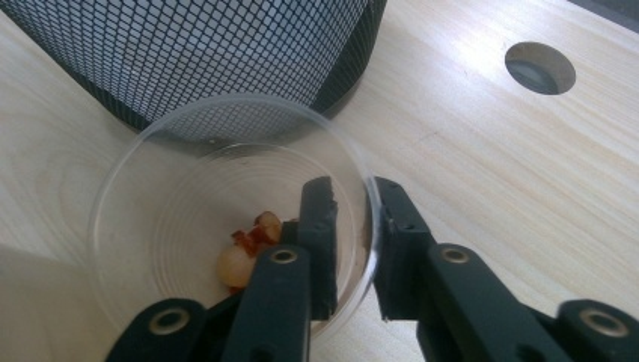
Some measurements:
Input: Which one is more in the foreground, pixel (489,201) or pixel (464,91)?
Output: Pixel (489,201).
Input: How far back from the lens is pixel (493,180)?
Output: 19.2 cm.
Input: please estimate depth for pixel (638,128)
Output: 21.1 cm.
